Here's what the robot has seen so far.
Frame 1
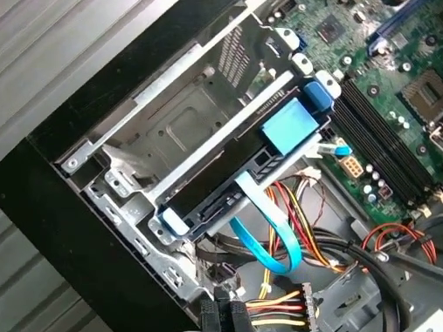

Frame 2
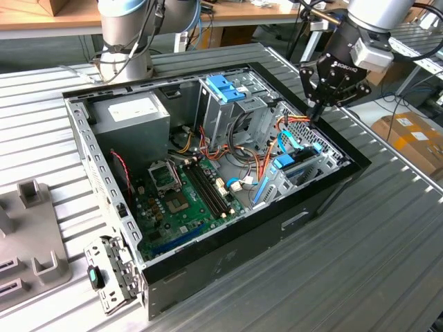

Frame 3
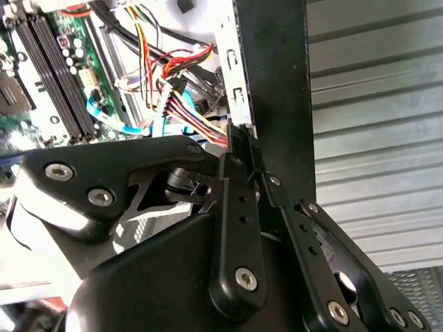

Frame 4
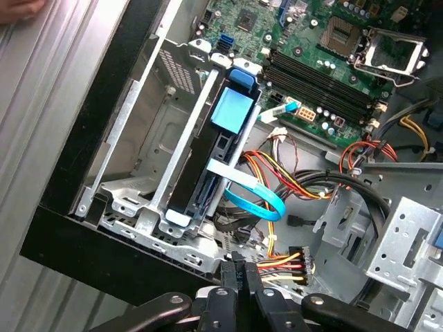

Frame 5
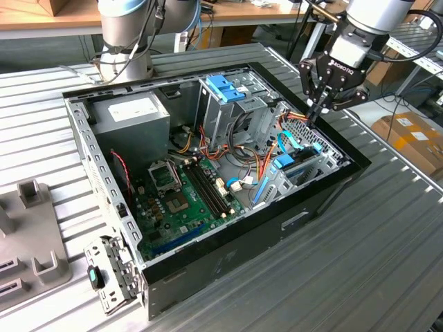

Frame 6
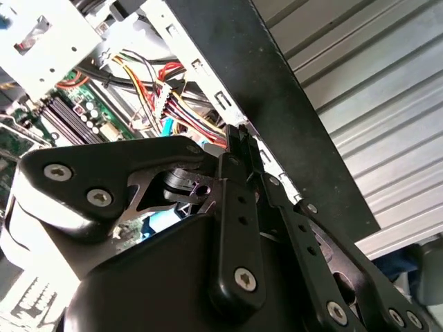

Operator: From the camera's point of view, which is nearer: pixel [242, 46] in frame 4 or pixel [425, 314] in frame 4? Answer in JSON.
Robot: {"value": "pixel [425, 314] in frame 4"}
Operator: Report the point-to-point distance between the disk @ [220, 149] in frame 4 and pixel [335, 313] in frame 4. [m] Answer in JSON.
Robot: {"value_m": 0.124}
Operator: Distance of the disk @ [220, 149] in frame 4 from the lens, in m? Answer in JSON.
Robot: {"value_m": 0.193}
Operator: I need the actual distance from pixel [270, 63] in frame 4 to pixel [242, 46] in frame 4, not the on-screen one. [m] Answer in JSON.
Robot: {"value_m": 0.040}
